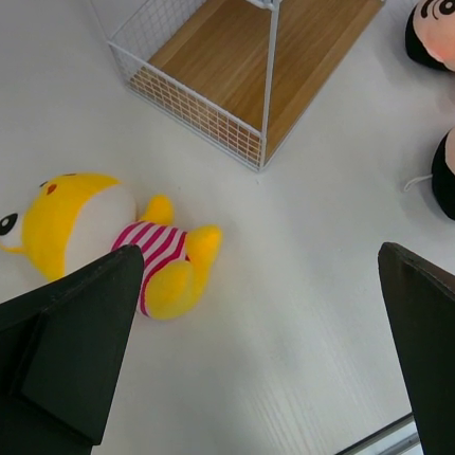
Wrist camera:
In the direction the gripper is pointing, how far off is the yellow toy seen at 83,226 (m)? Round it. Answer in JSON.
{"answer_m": 0.13}
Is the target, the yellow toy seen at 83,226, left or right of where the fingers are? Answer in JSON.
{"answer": "left"}
